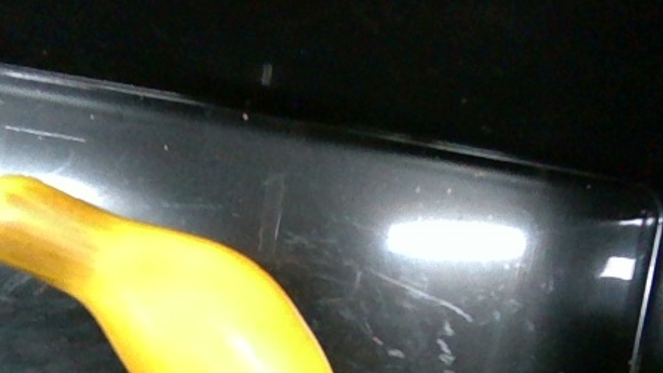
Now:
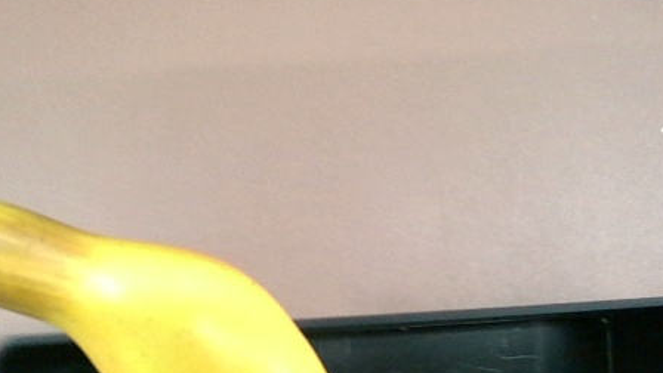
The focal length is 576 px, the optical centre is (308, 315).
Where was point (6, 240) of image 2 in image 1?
moved
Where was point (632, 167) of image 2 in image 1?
out of view
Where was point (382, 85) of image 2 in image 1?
out of view
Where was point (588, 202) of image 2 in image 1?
out of view
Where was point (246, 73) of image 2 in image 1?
out of view
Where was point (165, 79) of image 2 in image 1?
out of view
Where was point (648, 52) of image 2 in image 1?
out of view
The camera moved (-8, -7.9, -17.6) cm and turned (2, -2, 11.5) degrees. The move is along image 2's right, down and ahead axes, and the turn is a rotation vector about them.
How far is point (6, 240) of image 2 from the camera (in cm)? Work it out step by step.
Same point in image 1: it moved, so can't triangulate
Depth by eye ≈ 10.5 cm
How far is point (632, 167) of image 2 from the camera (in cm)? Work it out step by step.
Same point in image 1: out of view, so can't triangulate
Depth by eye ≈ 33.1 cm
